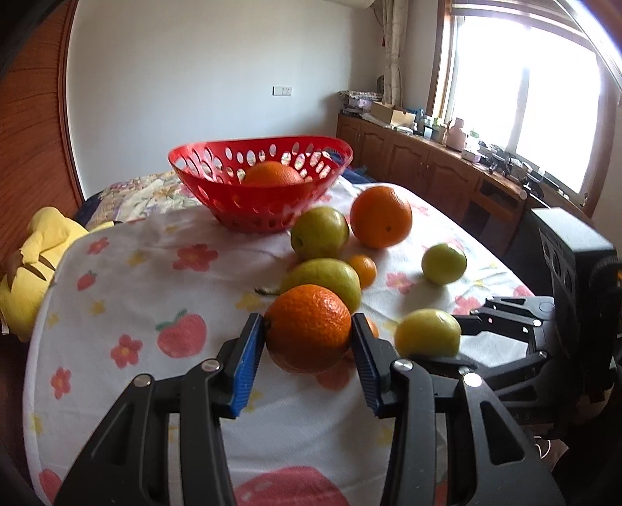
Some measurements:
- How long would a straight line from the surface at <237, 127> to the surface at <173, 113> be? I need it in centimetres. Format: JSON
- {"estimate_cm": 58}
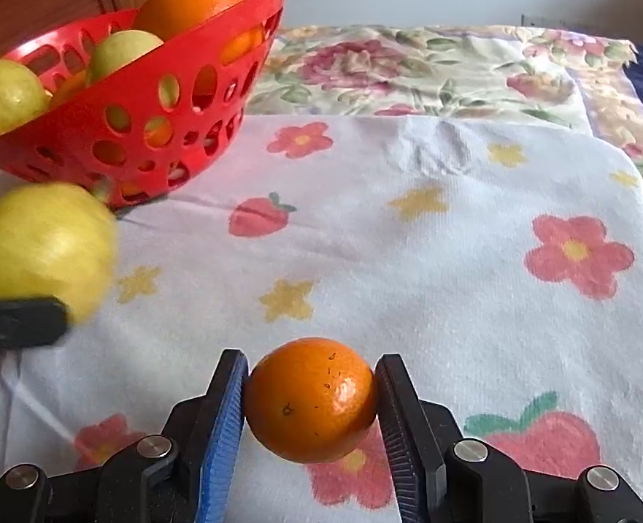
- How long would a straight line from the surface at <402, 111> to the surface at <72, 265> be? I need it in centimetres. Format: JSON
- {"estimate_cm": 78}
